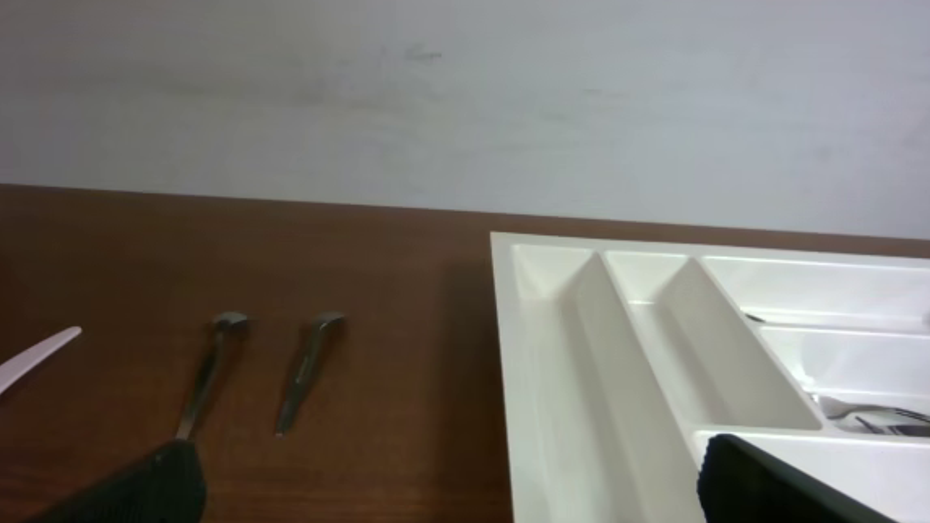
> what's the forward distance to the thin silver metal utensil seen at (327,319) from the fingertips along the approach axis
Measure in cm. Leave out the unit.
29
> Which way should the end effector shift to line up with the thin silver metal utensil seen at (327,319), left or right?
left
